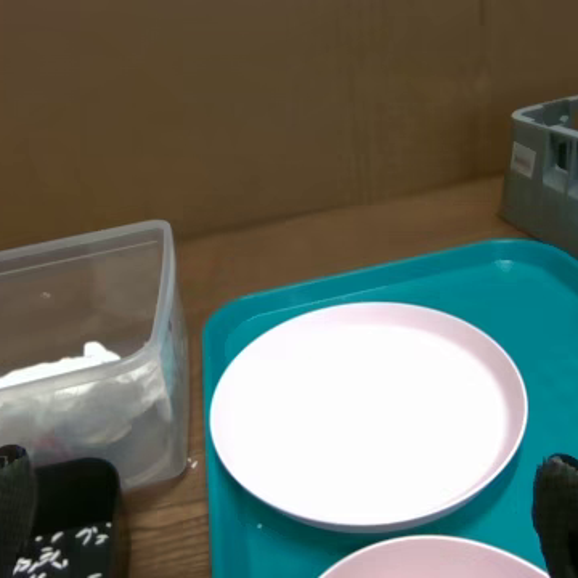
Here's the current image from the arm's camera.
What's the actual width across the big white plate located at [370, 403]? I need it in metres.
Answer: The width across the big white plate located at [370, 403] works out to 0.180 m.
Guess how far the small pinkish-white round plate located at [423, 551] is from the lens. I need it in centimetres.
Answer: The range from the camera to the small pinkish-white round plate located at [423, 551] is 20.0 cm.
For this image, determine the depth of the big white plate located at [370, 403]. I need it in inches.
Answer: The distance from the camera to the big white plate located at [370, 403] is 13.0 in.
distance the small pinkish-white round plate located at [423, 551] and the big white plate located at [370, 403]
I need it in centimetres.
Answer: Taking depth into account, the small pinkish-white round plate located at [423, 551] and the big white plate located at [370, 403] are 13.4 cm apart.
